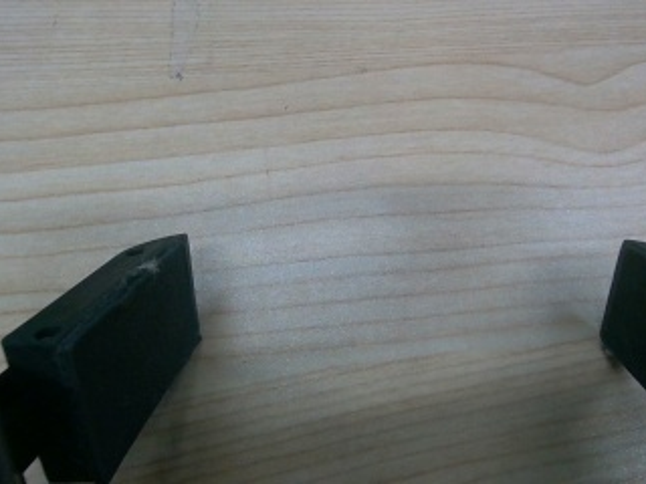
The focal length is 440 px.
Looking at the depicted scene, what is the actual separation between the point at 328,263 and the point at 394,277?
0.65 inches

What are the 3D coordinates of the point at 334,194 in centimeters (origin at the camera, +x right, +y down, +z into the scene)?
(0.3, -1.2, 11.5)

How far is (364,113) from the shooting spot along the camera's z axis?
0.125 m

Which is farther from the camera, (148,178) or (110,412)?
(148,178)

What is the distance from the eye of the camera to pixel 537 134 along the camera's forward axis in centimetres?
11.7

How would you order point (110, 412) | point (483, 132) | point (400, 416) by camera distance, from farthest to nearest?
point (483, 132) > point (400, 416) > point (110, 412)

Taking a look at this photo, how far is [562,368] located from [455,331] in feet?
0.080

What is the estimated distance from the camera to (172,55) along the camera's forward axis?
0.140 metres

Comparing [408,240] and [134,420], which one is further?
[408,240]

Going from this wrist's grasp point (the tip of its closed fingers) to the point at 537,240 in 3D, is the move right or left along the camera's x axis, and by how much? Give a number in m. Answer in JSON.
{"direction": "right", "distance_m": 0.034}

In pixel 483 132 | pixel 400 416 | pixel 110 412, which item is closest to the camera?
pixel 110 412

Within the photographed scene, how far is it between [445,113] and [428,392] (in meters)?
0.076

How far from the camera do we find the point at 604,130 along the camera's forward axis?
116mm

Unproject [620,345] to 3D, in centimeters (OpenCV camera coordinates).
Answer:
(6.3, 2.2, 8.7)

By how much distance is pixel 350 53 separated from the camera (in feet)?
0.443

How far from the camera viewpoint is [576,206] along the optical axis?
10.7 centimetres

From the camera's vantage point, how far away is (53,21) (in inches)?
5.90

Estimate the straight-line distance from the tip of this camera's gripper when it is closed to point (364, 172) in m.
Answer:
0.028

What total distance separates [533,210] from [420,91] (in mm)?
48

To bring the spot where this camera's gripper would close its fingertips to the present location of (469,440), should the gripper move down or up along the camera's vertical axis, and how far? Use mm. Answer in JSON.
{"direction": "down", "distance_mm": 34}

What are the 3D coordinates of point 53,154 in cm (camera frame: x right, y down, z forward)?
(-7.4, -2.4, 12.7)

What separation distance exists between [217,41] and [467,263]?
104 millimetres

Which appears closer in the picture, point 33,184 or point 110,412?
point 110,412

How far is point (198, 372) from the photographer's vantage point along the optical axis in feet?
0.326

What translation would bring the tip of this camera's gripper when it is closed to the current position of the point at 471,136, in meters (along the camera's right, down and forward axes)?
(0.022, -0.037, 0.007)

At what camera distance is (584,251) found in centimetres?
10.3
